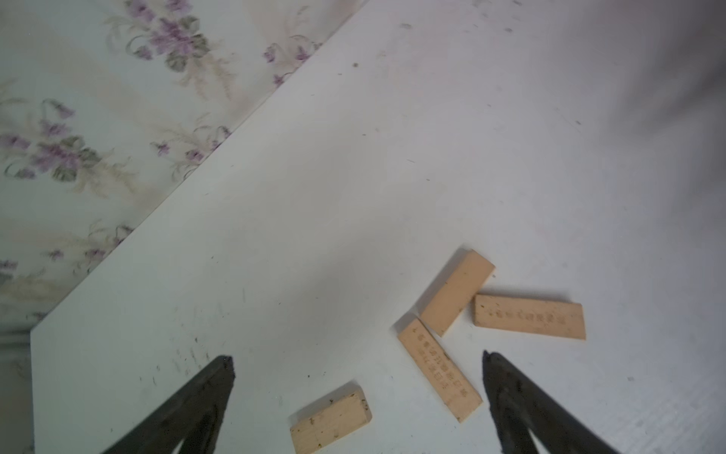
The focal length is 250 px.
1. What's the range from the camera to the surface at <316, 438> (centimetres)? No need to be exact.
23
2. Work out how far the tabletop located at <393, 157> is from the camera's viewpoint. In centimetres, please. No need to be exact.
30
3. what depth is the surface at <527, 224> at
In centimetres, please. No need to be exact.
23
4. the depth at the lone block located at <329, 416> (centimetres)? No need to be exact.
23
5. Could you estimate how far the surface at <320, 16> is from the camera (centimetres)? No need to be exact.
40
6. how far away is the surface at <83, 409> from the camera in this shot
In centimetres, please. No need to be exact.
34
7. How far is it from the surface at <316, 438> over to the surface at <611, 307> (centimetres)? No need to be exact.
26
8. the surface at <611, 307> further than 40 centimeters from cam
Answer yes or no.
no
